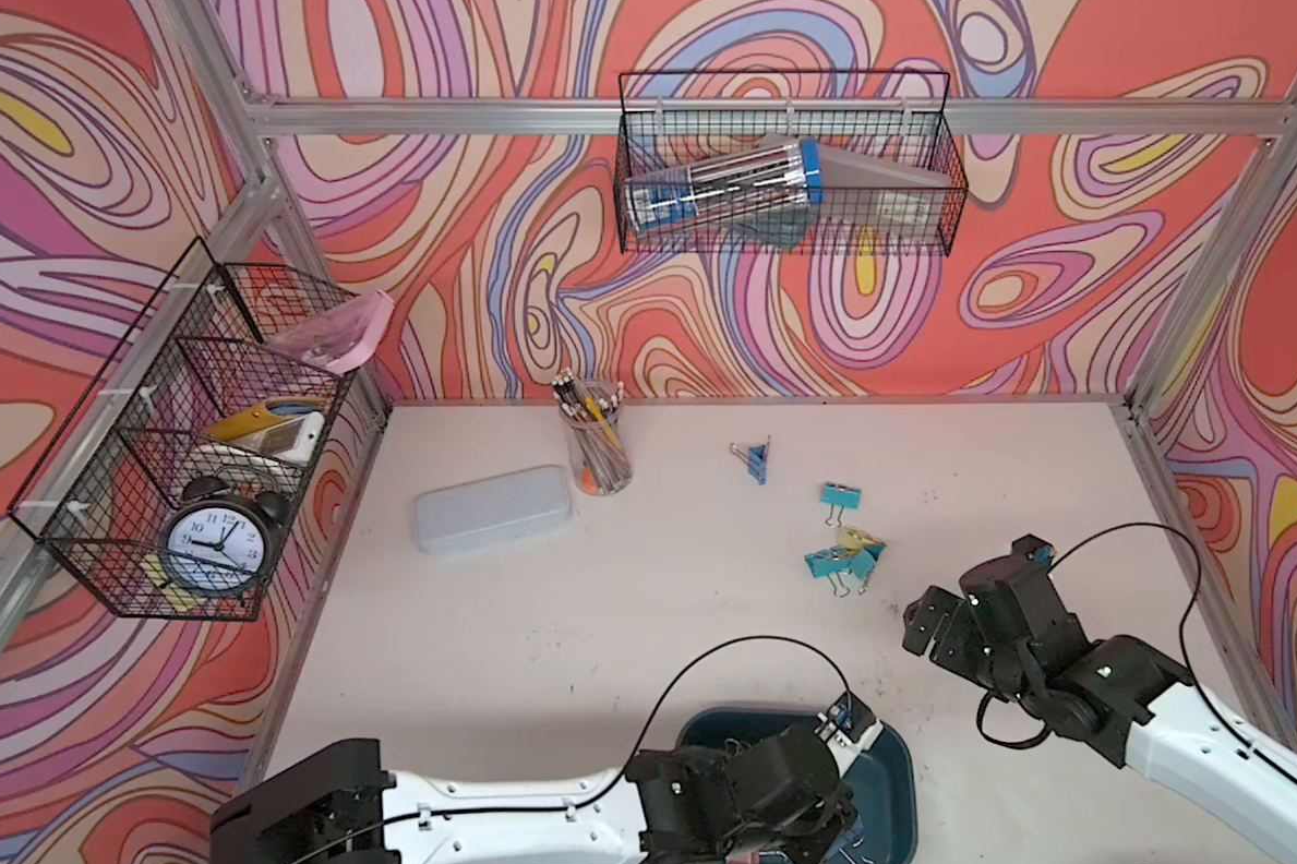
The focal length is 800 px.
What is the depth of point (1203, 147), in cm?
96.5
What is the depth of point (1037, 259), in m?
1.080
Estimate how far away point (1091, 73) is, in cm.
90.7
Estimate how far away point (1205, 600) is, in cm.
103.9
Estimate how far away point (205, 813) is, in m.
0.856
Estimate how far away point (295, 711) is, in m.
0.928
